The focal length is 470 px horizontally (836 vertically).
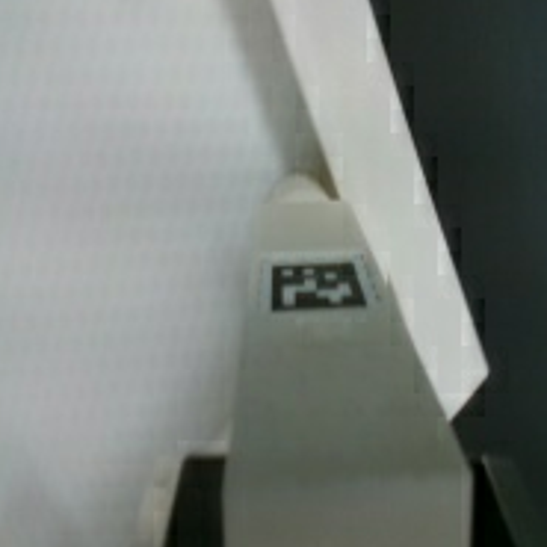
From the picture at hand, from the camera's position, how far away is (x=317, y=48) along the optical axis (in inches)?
6.11

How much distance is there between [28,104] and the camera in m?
0.18

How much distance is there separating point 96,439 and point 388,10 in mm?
155

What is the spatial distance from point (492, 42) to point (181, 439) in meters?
0.16

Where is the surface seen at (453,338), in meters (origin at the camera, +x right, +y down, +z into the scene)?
(0.066, 0.013, 0.169)

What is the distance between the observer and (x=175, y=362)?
197 mm

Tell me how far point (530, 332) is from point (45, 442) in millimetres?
207

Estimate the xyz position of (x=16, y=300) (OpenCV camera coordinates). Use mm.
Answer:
(-102, 6, 193)

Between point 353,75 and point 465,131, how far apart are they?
0.197 feet

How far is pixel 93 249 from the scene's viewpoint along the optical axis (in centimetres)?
19.1

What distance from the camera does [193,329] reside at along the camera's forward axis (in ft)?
0.64

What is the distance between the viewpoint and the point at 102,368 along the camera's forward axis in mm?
197

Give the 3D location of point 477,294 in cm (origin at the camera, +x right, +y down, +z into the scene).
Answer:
(8.7, 0.5, 19.5)

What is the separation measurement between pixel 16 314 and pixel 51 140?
0.140 ft

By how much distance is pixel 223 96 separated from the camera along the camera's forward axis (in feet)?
0.60

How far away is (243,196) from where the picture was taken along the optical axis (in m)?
0.19

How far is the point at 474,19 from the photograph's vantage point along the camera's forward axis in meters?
0.18

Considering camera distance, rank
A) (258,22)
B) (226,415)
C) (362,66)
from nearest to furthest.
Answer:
1. (362,66)
2. (258,22)
3. (226,415)

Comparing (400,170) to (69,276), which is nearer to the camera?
(400,170)

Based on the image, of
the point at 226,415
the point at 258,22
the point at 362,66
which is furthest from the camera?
the point at 226,415

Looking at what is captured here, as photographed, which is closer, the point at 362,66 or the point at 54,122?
the point at 362,66

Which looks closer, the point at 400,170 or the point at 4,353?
the point at 400,170

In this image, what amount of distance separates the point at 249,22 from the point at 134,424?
105mm
